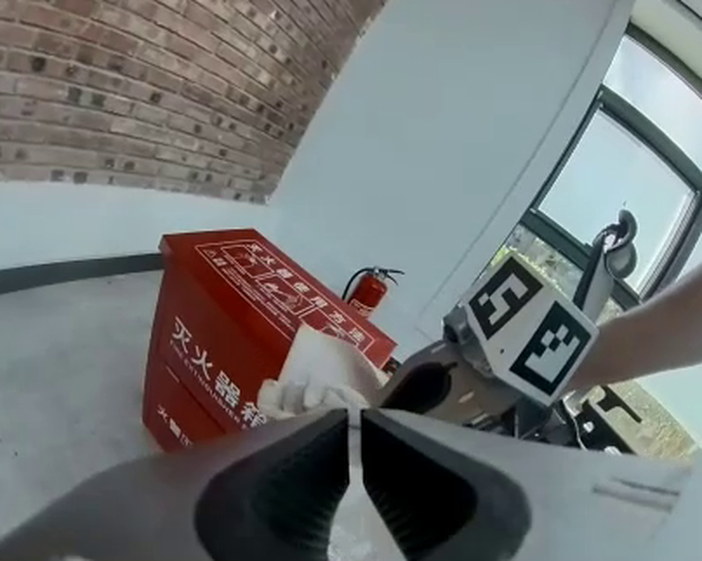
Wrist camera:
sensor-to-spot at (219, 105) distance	83.6 centimeters
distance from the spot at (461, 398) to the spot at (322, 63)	145.4 centimeters
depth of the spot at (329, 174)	128.6 centimeters
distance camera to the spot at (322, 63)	105.5 centimeters
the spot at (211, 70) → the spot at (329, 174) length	71.5 centimeters
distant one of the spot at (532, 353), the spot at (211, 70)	the spot at (211, 70)
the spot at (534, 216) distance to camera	117.7 centimeters
